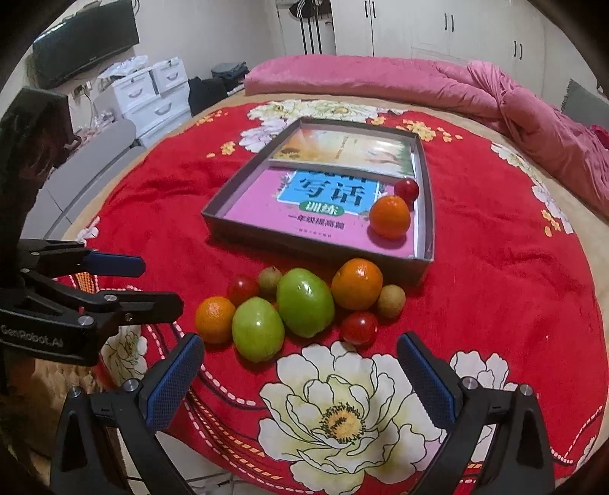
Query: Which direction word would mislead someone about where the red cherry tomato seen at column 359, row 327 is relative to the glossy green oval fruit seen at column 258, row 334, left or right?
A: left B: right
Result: A: left
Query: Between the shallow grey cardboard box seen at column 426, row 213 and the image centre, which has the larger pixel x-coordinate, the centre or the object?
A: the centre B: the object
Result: B: the object
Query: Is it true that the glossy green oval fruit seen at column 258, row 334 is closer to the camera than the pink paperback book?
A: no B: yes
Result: B: yes
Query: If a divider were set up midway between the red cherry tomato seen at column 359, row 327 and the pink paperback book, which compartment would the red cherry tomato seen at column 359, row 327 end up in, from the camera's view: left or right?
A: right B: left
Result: A: right
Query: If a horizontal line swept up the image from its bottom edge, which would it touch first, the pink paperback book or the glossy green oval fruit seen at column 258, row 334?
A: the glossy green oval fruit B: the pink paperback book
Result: A: the glossy green oval fruit
